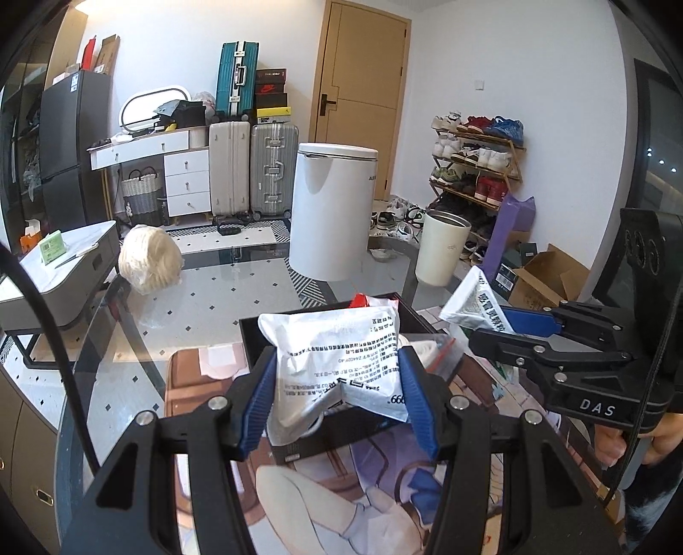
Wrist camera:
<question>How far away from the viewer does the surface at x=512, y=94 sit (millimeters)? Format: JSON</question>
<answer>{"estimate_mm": 1114}</answer>
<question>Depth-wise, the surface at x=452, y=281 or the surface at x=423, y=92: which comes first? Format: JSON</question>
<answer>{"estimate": "surface at x=452, y=281"}</answer>
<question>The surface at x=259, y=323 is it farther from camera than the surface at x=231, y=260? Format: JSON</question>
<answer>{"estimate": false}</answer>
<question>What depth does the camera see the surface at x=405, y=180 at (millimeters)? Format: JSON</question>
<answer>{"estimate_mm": 2401}</answer>
